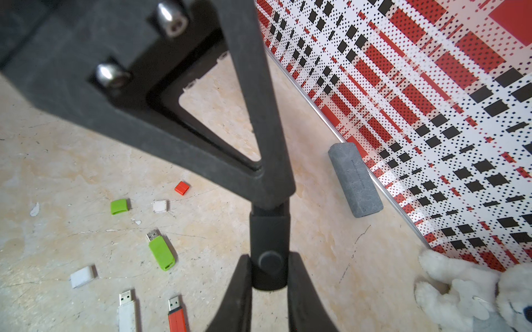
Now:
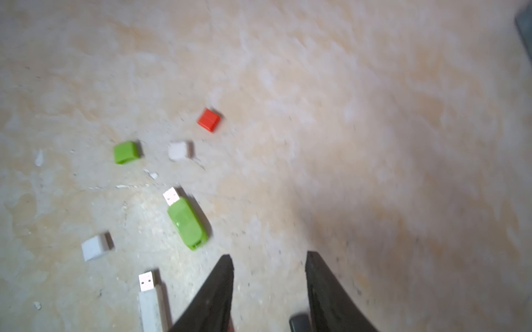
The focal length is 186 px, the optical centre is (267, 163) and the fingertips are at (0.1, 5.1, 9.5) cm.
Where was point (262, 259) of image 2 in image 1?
[210, 273]
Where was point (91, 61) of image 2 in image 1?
[98, 144]
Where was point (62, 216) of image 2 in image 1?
[51, 255]
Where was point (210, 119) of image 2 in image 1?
[183, 187]
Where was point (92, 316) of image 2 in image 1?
out of view
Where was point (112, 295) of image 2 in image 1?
[89, 315]
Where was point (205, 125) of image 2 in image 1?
[180, 191]
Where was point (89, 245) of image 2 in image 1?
[78, 275]
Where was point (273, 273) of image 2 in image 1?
[217, 282]
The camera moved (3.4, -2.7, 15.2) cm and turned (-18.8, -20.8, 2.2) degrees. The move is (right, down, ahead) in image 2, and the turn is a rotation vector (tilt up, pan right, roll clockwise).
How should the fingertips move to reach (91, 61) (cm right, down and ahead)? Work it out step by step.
Match in image 1: (98, 144)
Lens distortion: small
Without the rotation = (98, 144) rotated by (18.8, 20.8, -2.2) degrees = (185, 94)
Disparity in x = 185 - 91 = 94 px
Pixels from centre = 185 - 267 = -82 px
Depth = (focal length * move right - pixels from centre * move ahead) / disparity = (186 * 3.4 - (-82) * 15.2) / 94 = (632.4 - (-1246.4)) / 94 = 1878.8 / 94 = 20.0 cm
Right of the camera: about -19.0 cm
Down from the camera: about -10.2 cm
From the fingertips = (right, down, depth) - fingertips = (-19.0, -10.2, 20.0) - (0.1, 5.1, 9.5) = (-19.1, -15.3, 10.5) cm
Between the fingers? no
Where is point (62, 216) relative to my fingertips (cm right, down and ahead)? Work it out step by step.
Match in image 1: (51, 255)
Lens distortion: small
Without the rotation = (51, 255) rotated by (18.8, 20.8, -2.2) degrees = (178, 179)
Disparity in x = 178 - 62 = 116 px
Pixels from centre = 178 - 267 = -89 px
Depth = (focal length * move right - pixels from centre * move ahead) / disparity = (186 * 3.4 - (-89) * 15.2) / 116 = (632.4 - (-1352.8)) / 116 = 1985.2 / 116 = 17.1 cm
Right of the camera: about -18.9 cm
Down from the camera: about 4.5 cm
From the fingertips = (right, down, depth) - fingertips = (-18.9, 4.5, 17.1) - (0.1, 5.1, 9.5) = (-19.0, -0.6, 7.6) cm
Between the fingers? no
